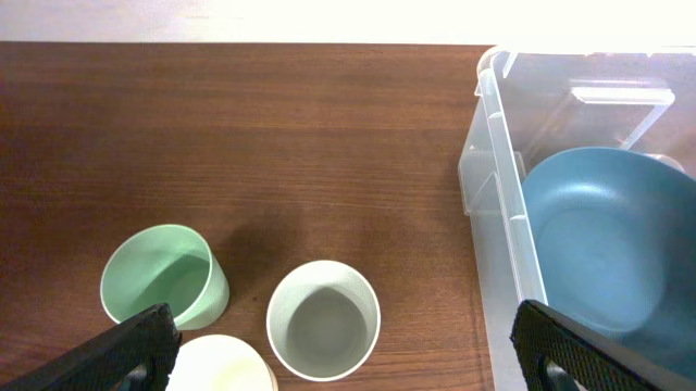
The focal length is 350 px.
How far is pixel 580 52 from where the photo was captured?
0.901 ft

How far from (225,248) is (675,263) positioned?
0.417 metres

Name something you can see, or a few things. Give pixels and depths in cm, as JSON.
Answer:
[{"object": "pale cup", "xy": [223, 367], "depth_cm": 28.2}, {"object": "green cup", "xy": [164, 276], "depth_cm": 31.4}, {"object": "white cup", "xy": [323, 318], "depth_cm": 31.4}]

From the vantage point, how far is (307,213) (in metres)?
0.369

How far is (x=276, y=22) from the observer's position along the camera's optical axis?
1.534 ft

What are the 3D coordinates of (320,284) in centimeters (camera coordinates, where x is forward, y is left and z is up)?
(29.1, 2.3, -7.2)

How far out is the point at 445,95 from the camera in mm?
444

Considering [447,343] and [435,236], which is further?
[435,236]

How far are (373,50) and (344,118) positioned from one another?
0.128 meters

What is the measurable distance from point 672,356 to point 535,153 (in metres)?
0.206

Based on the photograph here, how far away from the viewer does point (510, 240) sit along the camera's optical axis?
22.0 centimetres

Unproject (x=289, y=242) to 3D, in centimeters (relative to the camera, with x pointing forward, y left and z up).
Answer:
(35.4, 5.8, -4.6)

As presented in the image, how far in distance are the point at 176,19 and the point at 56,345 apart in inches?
15.82

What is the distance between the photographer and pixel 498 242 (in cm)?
27.0

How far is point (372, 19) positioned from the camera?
0.462 metres

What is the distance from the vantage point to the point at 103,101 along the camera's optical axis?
0.446 metres

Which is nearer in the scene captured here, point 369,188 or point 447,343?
point 447,343

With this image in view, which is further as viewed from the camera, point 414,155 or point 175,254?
point 414,155
